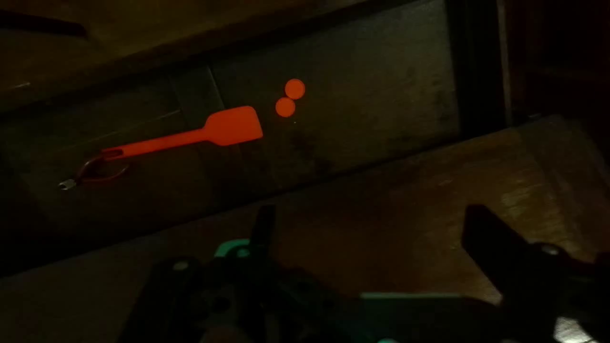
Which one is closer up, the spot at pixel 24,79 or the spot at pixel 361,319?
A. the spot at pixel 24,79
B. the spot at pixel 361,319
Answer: B
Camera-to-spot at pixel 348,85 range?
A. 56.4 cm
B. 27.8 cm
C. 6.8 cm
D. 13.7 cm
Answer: A
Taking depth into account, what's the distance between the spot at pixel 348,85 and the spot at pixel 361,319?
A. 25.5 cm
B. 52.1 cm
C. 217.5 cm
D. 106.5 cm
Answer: B
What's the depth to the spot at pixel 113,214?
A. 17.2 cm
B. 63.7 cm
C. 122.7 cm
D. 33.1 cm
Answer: B
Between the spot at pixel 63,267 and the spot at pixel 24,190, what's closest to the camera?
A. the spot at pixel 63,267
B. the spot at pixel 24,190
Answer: A
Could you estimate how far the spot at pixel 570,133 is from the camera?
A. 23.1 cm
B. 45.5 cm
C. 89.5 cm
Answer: B
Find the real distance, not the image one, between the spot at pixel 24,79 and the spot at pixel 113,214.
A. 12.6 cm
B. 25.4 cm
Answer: B
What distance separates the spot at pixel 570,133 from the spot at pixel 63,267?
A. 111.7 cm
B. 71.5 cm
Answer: B
